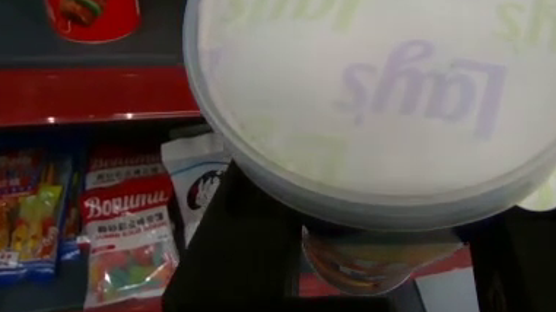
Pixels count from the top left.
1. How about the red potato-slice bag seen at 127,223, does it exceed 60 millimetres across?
Yes
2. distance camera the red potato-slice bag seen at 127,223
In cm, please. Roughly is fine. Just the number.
68
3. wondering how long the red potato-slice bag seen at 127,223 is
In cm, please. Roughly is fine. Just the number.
16
